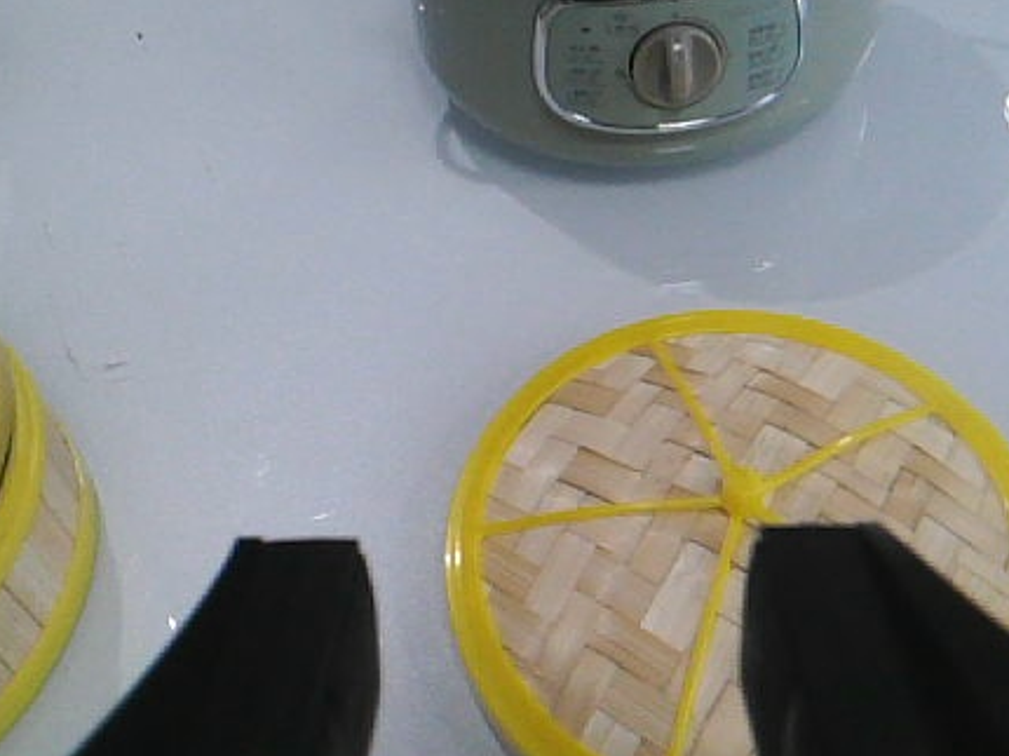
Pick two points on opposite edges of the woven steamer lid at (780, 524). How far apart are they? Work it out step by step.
Actual size ≈ 22.1 cm
Opposite edges: (500, 735), (957, 393)
Size in pixels = √((957 - 500)² + (735 - 393)²) = 571 px
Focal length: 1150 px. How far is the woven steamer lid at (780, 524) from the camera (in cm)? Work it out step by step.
Distance = focal length · actual size / size in pixels = 1150 · 22.1 / 571 = 44.5 cm
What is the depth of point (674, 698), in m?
0.381
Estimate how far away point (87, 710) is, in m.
0.423
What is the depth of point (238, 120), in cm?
65.0
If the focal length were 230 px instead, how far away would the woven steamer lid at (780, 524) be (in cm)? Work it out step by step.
Distance = focal length · actual size / size in pixels = 230 · 22.1 / 571 = 8.9 cm
